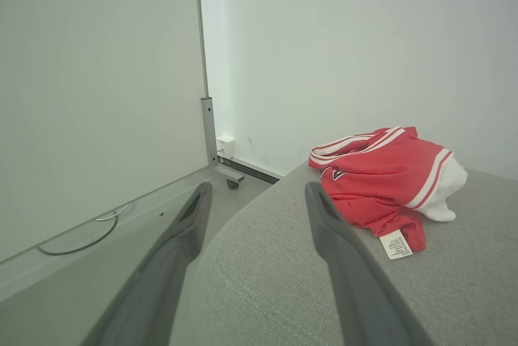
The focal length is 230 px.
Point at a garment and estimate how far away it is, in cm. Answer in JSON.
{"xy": [393, 174], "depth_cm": 29.4}
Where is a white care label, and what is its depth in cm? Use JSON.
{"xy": [397, 249], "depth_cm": 27.0}
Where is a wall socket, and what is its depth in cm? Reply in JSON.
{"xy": [224, 141], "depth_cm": 107.7}
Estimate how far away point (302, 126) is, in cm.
85.8
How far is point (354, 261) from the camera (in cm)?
6.6
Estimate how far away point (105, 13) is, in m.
0.580
